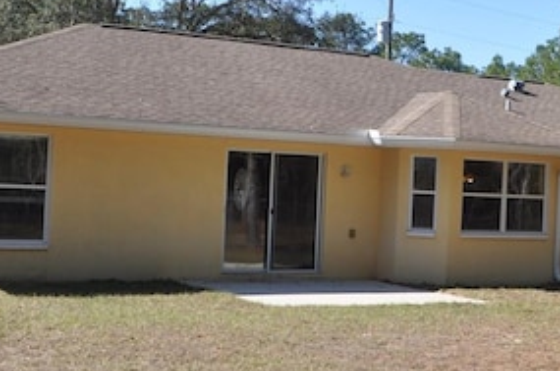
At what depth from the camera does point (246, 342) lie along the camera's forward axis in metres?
9.29

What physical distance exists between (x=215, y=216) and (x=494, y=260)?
14.0ft

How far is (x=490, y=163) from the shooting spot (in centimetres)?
1485

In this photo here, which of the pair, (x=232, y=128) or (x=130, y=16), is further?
(x=130, y=16)

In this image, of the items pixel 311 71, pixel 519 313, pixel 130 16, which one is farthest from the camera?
pixel 130 16

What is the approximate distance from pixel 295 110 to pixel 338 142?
0.97 metres

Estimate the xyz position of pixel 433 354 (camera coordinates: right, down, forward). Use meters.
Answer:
(1.40, 1.55, 9.00)

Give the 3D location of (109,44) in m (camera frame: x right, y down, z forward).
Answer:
(-2.76, -2.32, 16.46)

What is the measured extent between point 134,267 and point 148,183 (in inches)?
47.1

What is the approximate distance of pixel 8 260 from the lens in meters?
13.6

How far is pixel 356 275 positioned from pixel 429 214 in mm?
1582

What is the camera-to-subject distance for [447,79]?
19.2 m

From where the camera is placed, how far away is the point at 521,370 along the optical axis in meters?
8.44

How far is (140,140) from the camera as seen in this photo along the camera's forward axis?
1406 cm

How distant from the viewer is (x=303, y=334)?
32.1 feet

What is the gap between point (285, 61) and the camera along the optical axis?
17.9 meters

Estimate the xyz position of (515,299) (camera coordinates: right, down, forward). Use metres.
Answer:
(3.17, 1.54, 13.08)

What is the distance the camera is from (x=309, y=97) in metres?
16.1

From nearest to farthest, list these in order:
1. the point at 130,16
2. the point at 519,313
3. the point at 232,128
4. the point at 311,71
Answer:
the point at 519,313
the point at 232,128
the point at 311,71
the point at 130,16

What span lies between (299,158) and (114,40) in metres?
3.96

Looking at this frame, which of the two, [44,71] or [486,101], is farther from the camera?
[486,101]

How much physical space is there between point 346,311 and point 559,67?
23.6 m
